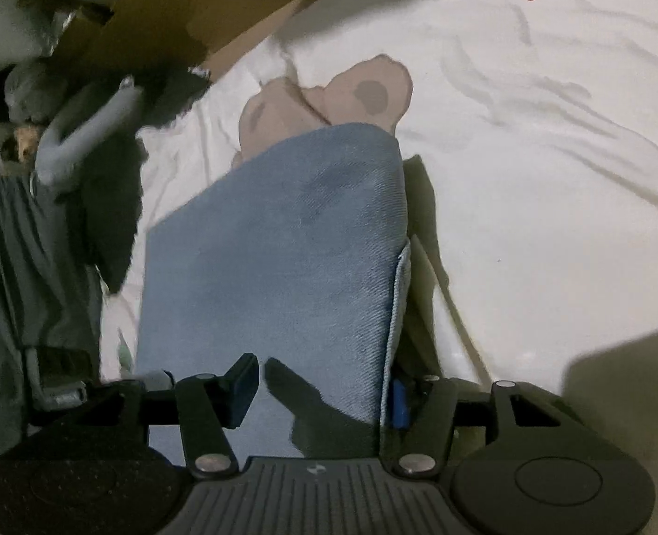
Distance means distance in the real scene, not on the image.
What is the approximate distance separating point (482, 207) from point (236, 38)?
20.77 inches

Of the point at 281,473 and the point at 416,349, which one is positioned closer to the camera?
the point at 281,473

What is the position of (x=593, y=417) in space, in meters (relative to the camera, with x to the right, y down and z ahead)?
(0.105, 0.057, 0.098)

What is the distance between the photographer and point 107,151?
0.450 metres

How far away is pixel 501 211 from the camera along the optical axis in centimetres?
14.4

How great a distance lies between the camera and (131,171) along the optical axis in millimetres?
443

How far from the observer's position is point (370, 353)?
11.8 cm

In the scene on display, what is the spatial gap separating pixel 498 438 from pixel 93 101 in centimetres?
83.2

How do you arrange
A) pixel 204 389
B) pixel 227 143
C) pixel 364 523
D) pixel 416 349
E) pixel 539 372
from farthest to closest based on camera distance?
pixel 227 143, pixel 416 349, pixel 539 372, pixel 204 389, pixel 364 523

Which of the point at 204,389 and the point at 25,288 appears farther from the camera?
the point at 25,288

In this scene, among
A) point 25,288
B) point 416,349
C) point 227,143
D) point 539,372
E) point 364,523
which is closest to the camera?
point 364,523

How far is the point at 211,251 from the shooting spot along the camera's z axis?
0.649 ft

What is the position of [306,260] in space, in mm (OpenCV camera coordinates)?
(-9, -3, 143)

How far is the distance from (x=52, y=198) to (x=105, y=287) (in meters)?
0.218

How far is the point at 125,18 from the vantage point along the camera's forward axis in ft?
1.299

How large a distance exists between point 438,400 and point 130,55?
729 millimetres

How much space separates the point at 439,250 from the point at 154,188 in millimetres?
423

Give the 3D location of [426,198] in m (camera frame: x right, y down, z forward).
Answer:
(0.050, -0.036, 0.173)

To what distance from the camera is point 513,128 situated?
143 mm

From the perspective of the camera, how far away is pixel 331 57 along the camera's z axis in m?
0.248

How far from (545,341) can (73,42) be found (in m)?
0.775

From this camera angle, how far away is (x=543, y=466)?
49 millimetres
